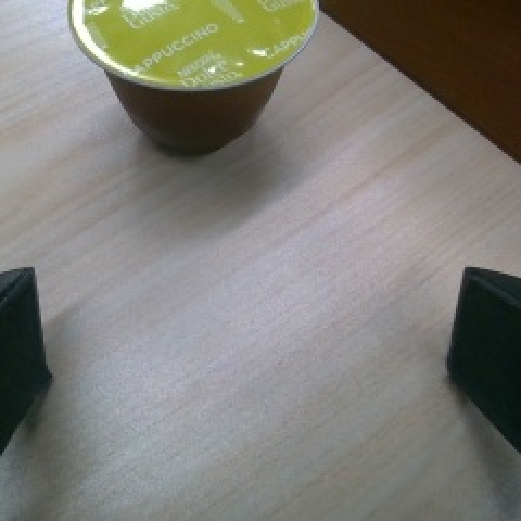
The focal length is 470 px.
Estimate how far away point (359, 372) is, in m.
0.102
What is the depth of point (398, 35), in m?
0.136
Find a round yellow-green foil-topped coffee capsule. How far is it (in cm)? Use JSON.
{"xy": [172, 44], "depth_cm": 9.6}
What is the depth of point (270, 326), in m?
0.107
